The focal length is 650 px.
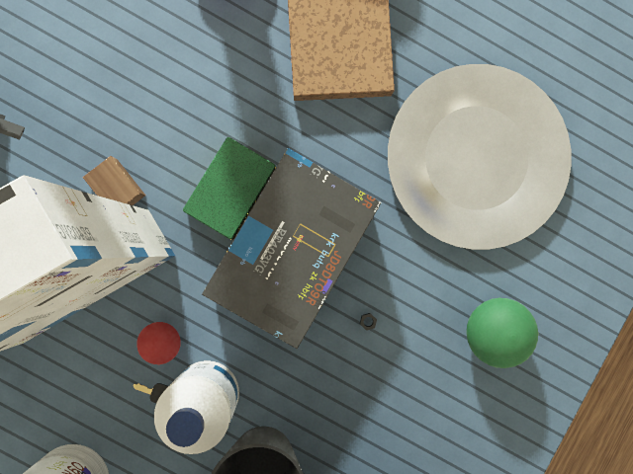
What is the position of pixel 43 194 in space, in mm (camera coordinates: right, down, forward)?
(-161, -25, 386)

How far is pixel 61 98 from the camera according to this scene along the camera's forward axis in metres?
0.69

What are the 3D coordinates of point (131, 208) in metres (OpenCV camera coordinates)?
(-0.171, -0.026, 0.603)

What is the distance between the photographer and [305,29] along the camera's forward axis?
2.203ft

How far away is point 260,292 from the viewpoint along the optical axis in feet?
1.98

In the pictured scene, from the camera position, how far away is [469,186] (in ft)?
2.28

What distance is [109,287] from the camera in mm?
626

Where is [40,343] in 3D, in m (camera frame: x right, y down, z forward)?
(-0.286, 0.110, 0.680)

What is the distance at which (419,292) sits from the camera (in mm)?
694

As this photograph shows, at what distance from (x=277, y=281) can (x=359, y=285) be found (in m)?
0.12

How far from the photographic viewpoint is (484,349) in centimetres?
63.7

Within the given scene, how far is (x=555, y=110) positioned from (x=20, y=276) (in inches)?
21.66

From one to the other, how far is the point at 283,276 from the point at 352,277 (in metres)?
0.11

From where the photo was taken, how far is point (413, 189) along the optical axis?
0.68 meters

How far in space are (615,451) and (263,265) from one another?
3.444 ft

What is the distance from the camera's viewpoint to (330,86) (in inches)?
26.42

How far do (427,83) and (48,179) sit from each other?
40.9 centimetres

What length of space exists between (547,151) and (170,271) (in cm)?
42.0
